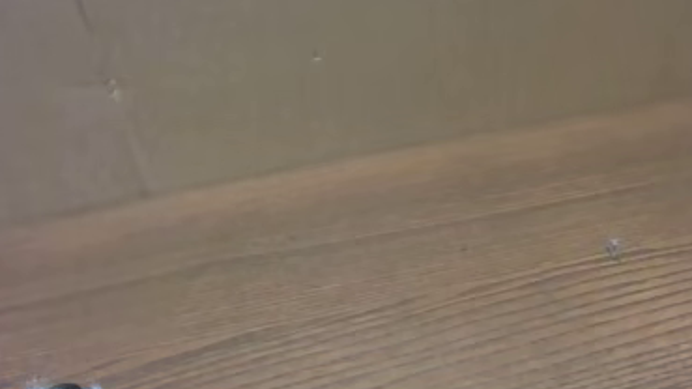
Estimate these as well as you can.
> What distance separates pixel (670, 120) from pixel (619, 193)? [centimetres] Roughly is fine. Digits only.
17
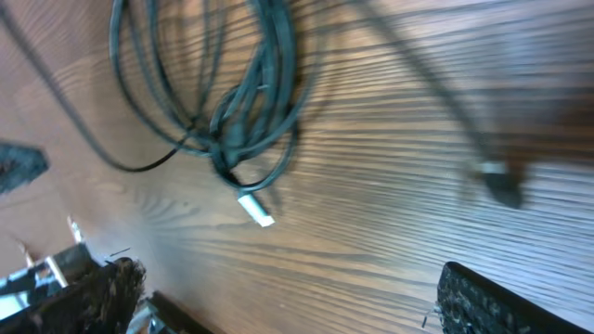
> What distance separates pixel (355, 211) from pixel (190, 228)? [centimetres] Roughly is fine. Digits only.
21
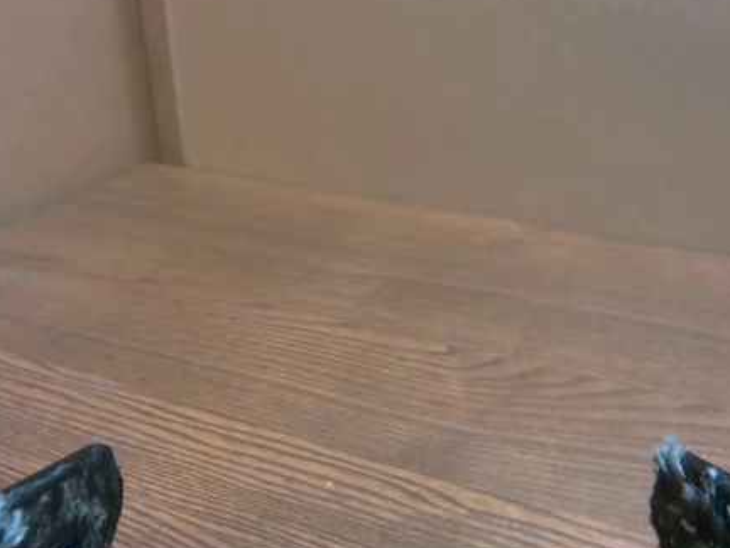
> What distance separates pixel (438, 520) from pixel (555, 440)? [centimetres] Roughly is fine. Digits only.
9
